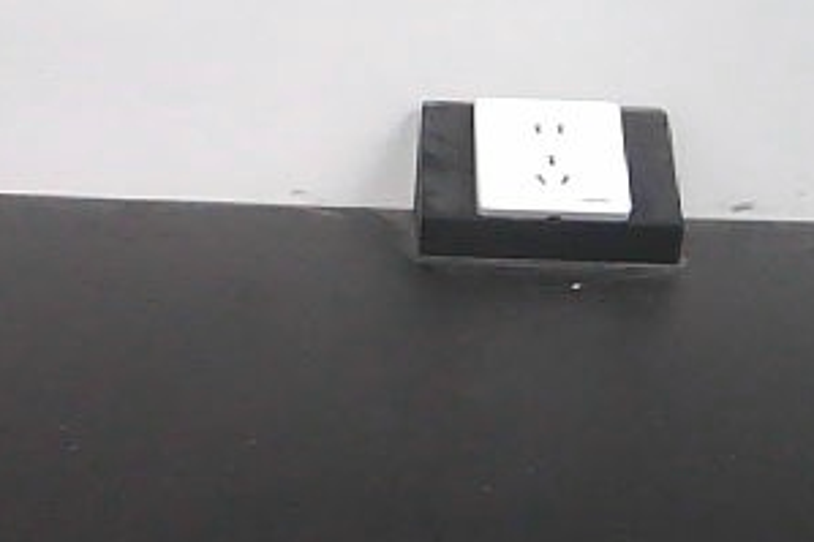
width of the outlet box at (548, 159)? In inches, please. 3.3 inches
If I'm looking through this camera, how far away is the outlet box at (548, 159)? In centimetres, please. 76.2 centimetres
